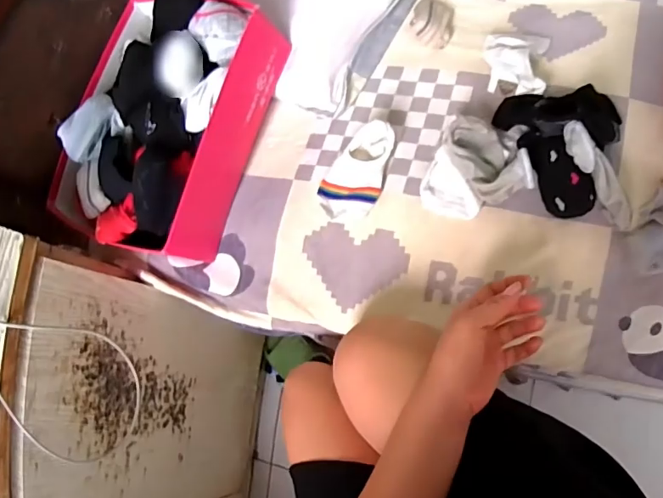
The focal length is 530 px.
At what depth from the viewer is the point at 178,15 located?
0.589m

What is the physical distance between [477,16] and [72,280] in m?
0.598

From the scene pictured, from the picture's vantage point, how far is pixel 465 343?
40.5 centimetres

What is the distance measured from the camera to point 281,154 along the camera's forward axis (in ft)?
2.164

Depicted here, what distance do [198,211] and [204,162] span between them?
0.055 m

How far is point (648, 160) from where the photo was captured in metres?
0.516

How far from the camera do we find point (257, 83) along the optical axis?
617 millimetres

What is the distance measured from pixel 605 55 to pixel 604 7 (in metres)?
0.085

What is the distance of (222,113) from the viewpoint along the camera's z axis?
0.573 meters

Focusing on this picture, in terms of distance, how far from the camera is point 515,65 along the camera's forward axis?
558 mm

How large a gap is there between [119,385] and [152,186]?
0.262 metres

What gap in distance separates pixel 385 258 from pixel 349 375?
0.483 feet

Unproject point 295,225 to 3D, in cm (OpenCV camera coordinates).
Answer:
(-4.3, -2.7, 62.5)

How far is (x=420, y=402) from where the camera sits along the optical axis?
0.399 m

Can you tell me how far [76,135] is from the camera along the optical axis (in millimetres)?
575

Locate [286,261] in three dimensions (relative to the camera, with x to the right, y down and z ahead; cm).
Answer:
(-5.5, 1.4, 62.7)

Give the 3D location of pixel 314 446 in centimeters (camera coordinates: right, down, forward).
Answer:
(-2.8, 20.8, 53.8)
